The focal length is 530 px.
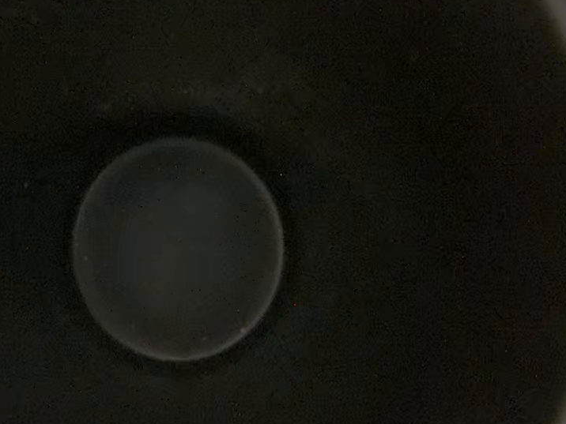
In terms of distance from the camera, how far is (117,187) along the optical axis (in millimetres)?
140

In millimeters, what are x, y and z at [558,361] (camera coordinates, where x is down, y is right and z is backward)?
(15, 27, -64)

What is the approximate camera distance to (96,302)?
136mm

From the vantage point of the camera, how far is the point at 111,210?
0.457 ft

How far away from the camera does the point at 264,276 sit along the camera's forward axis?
14.9cm

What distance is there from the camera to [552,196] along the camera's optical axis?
0.230 ft

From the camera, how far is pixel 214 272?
14.6 cm

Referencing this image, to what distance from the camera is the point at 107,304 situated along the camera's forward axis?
5.39 inches

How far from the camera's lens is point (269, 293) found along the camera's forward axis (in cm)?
14.9

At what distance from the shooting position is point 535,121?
0.071 m
